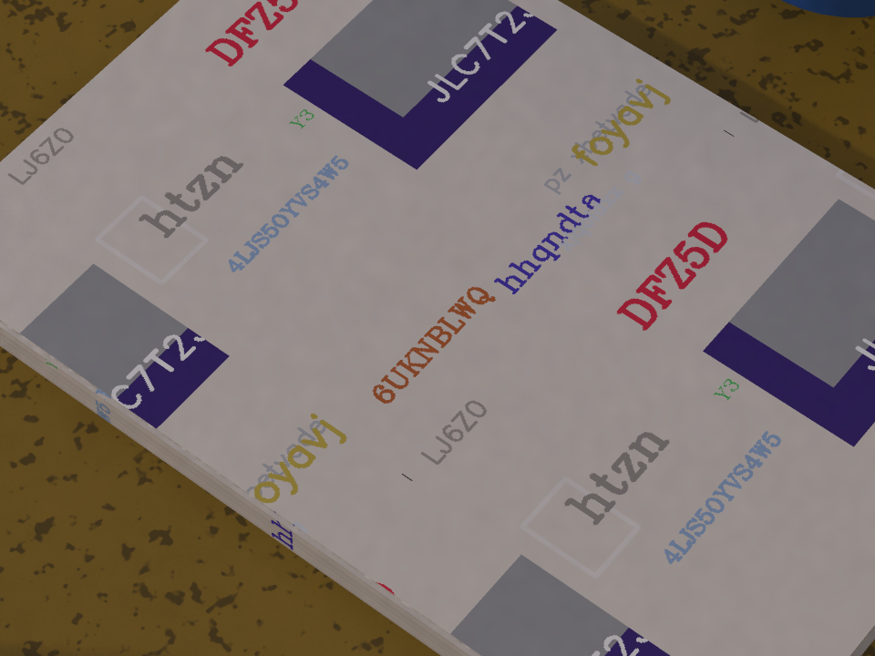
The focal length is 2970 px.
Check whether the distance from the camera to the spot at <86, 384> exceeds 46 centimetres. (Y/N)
Y.
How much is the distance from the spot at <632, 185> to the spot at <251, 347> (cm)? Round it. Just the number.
10
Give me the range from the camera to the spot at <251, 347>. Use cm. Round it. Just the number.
66
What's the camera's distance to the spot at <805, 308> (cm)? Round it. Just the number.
67
